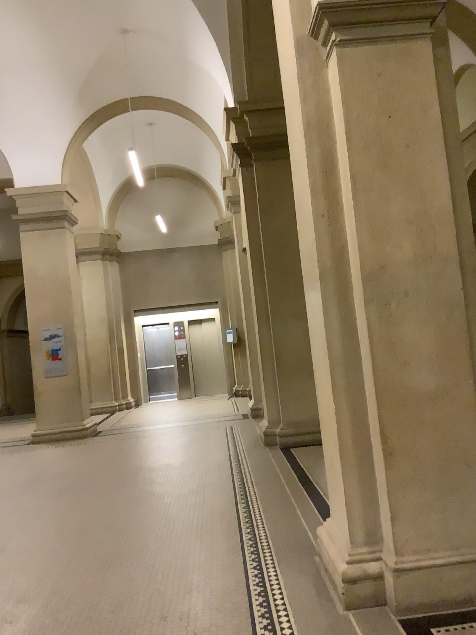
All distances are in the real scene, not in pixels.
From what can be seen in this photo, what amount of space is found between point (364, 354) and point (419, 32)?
1796 millimetres

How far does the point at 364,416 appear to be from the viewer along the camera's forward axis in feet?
9.53

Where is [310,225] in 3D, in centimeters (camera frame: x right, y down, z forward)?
(42, -49, 305)

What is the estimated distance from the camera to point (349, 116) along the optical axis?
2867mm

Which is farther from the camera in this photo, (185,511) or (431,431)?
(185,511)

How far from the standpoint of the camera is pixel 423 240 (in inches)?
112

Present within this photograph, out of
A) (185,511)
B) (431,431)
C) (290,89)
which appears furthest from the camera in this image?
(185,511)

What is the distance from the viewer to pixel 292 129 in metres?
3.23

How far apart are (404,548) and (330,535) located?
0.58 metres

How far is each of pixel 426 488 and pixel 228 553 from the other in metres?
1.59

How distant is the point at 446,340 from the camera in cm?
281

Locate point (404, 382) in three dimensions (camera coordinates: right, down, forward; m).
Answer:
(0.88, 0.38, 2.79)

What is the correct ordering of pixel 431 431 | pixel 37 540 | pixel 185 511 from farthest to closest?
1. pixel 185 511
2. pixel 37 540
3. pixel 431 431

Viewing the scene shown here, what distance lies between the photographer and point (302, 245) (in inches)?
123

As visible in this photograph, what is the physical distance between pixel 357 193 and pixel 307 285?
61cm

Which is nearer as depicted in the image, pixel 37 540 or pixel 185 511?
pixel 37 540

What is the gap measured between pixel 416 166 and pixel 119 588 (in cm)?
308

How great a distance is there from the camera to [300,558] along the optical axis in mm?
3484

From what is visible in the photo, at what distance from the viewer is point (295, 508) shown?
4.47 meters

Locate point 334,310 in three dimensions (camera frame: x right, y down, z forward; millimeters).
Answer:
(560, -3, 3023)

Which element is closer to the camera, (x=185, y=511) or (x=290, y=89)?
(x=290, y=89)

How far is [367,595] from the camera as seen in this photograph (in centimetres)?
279

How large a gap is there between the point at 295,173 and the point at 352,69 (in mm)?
636
